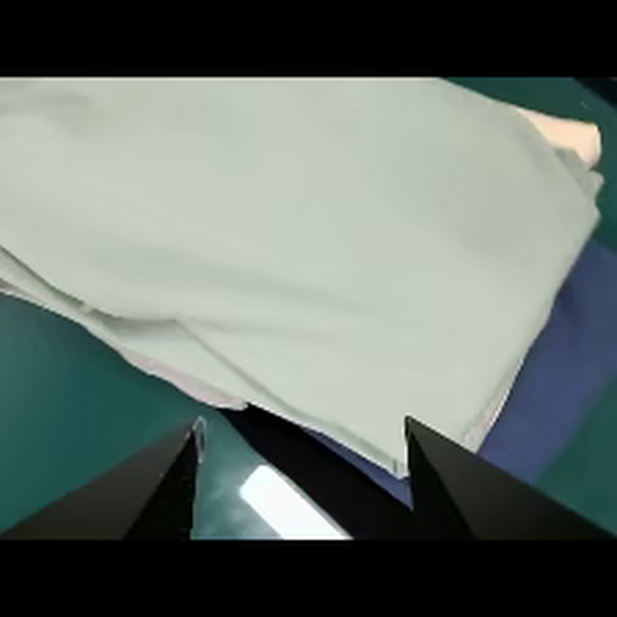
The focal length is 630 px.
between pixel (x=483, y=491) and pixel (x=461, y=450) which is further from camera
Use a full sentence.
Looking at pixel (x=483, y=491) and pixel (x=461, y=450), the one further back is pixel (x=461, y=450).
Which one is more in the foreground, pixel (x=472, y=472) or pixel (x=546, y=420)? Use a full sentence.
Looking at pixel (x=472, y=472) and pixel (x=546, y=420), the camera sits closer to pixel (x=472, y=472).
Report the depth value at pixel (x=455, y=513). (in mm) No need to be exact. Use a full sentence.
Measured from the camera, pixel (x=455, y=513) is 123 mm away.
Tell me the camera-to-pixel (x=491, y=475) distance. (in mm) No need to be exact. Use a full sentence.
The range from the camera to pixel (x=491, y=475) is 126 mm.
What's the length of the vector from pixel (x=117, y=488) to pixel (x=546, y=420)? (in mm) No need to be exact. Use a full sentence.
The distance of pixel (x=117, y=488) from pixel (x=546, y=420) is about 327 mm.
